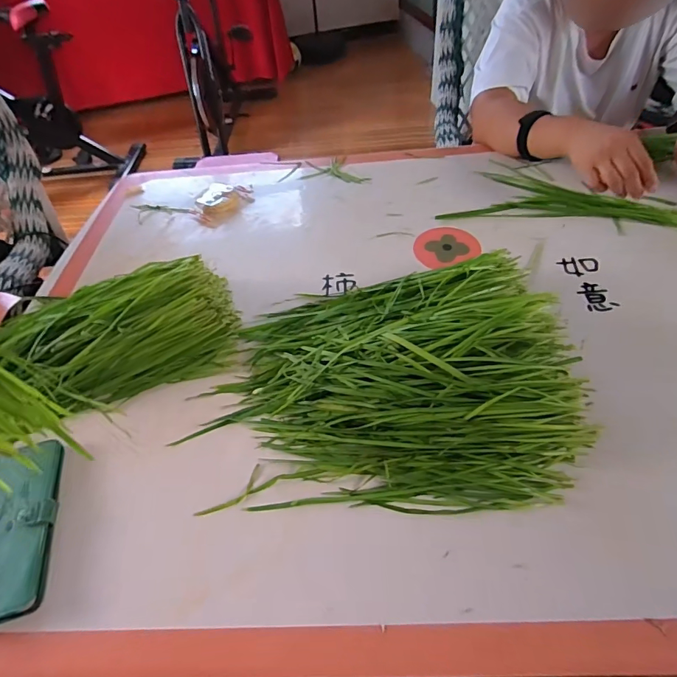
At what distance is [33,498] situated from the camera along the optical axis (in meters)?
0.413

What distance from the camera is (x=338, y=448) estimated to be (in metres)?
0.431

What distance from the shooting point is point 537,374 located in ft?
1.374

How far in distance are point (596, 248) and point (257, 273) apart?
0.478 meters

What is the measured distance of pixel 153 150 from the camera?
246.2cm

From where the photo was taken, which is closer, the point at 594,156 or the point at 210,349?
the point at 210,349

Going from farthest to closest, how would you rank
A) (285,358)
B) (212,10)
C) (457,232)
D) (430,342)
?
(212,10)
(457,232)
(285,358)
(430,342)

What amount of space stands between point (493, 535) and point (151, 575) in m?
0.307

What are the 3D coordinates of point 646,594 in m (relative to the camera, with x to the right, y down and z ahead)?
(0.251, 0.208, 0.347)

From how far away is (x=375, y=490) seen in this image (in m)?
0.408

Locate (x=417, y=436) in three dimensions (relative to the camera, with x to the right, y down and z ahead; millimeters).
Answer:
(78, 97, 423)

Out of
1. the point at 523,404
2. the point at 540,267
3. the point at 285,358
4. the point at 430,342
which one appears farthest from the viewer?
the point at 540,267

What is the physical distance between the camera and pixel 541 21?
764 mm

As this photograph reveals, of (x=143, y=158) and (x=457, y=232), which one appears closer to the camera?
(x=457, y=232)

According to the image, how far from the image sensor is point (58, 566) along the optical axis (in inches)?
15.45

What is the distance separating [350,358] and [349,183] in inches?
16.69

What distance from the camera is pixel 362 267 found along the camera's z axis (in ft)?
2.009

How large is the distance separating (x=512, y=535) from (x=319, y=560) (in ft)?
0.560

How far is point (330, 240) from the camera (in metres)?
0.657

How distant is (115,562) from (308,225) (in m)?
0.511

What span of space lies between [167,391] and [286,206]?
37.7 cm

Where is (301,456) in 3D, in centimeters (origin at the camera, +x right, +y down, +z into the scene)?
(-3.7, 12.0, 43.1)
